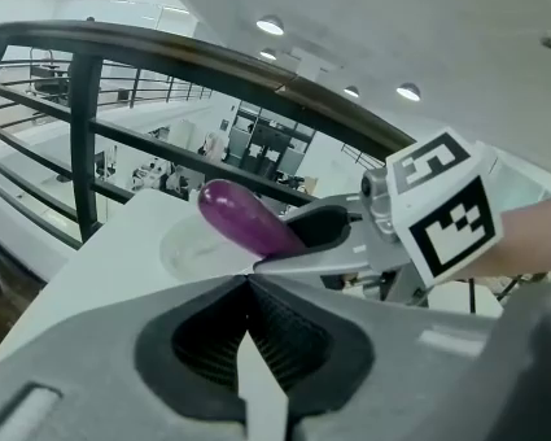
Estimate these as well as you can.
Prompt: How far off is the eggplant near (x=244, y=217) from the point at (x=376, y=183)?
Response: about 111 mm

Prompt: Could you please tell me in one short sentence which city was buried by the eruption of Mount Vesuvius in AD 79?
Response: Pompeii was buried by that eruption, along with nearby Herculaneum.

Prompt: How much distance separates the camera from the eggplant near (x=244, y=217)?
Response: about 164 mm

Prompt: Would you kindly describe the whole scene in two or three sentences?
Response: A gripper with dark, padded fingers is in the foreground, while a second gripper with black-and-white square markers holds a purple, elongated object over a white surface. Behind them is a dark railing, with a bright, white-walled indoor space beyond it. Round lights are lit on the ceiling.

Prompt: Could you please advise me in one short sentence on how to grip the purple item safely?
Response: Hold it gently around its middle so it isn't squashed and doesn't slip.

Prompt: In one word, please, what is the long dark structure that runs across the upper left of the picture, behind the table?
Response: Railing

